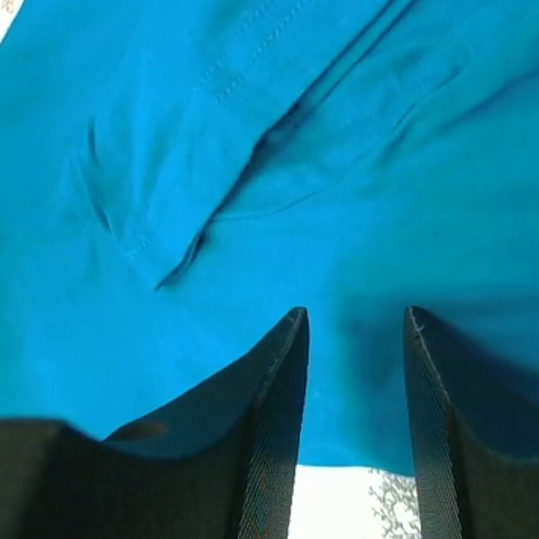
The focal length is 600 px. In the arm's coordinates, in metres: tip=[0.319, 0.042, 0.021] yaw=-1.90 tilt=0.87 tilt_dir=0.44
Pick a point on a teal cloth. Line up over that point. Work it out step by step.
Teal cloth: pixel (533, 108)
Spot straight below the gripper: (374, 311)
Error right in the picture ≈ 0.039 m
Error up in the picture ≈ 0.053 m
Picture right, in the arm's axes = (cos(yaw), sin(yaw)) = (cos(-1.90), sin(-1.90)) = (-0.323, -0.946)
Picture up, in the arm's axes = (-sin(yaw), cos(yaw)) = (0.946, -0.323)
Move = error right * picture right + error up * picture up = 0.039 * (-0.323, -0.946) + 0.053 * (0.946, -0.323) = (0.038, -0.054) m
Goal = tip + move = (0.319, 0.042) + (0.038, -0.054) = (0.357, -0.012) m
Length of the move = sqrt(0.038^2 + (-0.054)^2) = 0.066 m
Lined up to begin with (within 0.02 m)? 0.066 >= 0.02, so no
